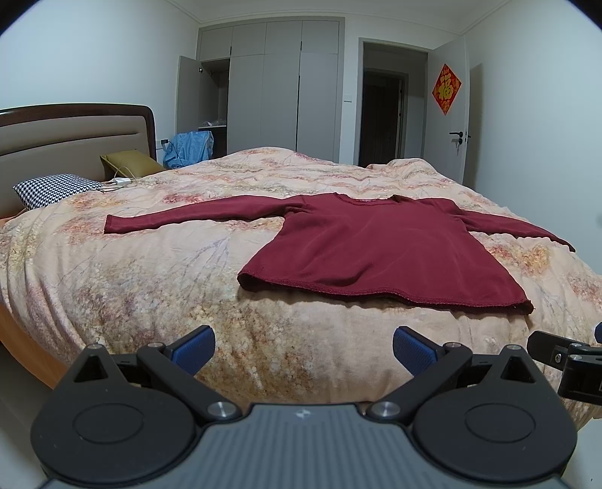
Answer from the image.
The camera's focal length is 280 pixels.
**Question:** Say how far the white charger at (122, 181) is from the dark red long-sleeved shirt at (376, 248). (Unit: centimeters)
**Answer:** ~98.4 cm

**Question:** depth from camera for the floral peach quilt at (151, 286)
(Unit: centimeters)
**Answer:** ~32.6 cm

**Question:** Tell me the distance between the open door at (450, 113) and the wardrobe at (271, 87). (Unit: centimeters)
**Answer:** ~194.2 cm

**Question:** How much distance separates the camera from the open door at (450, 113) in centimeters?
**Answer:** ~220.2 cm

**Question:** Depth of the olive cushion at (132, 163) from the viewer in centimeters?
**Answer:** ~155.4 cm

